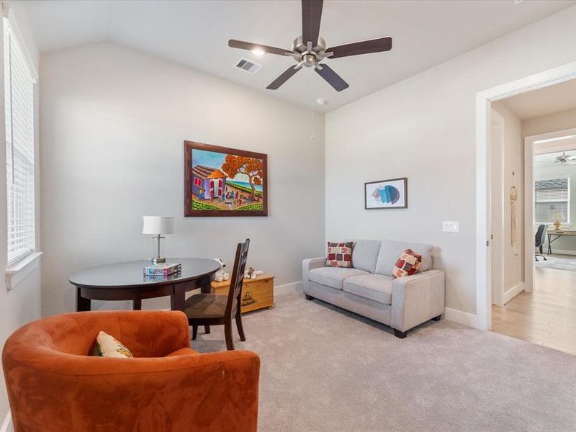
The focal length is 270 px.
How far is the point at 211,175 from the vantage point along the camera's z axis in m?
3.59

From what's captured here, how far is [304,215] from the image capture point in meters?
4.59

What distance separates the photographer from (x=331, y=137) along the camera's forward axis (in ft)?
15.8

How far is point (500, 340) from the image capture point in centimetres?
260

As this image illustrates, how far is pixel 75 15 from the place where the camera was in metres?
2.30

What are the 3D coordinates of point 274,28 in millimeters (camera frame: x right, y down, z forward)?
(-128, -1866, 2663)

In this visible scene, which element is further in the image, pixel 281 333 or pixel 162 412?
pixel 281 333

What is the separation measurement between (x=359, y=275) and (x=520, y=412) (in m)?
1.91

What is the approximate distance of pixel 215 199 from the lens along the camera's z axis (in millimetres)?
3619

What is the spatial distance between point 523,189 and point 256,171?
14.2ft

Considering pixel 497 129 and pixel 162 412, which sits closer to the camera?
pixel 162 412

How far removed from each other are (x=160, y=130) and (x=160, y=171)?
1.61 ft

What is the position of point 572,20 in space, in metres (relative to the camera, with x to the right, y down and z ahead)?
(2.51, -1.72, 2.29)

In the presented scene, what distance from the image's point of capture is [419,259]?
3.05 meters

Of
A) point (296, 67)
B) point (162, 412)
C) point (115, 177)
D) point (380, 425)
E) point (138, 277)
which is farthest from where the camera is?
point (115, 177)

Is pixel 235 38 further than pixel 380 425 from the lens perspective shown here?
Yes

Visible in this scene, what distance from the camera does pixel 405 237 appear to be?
3.66m

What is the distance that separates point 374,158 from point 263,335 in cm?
294

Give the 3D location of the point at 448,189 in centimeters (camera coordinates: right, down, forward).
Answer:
(195, -32, 320)

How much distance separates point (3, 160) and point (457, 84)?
411 centimetres

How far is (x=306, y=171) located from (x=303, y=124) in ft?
2.66

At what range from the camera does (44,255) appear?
2.60 metres

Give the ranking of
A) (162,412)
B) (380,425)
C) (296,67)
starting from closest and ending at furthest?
(162,412)
(380,425)
(296,67)
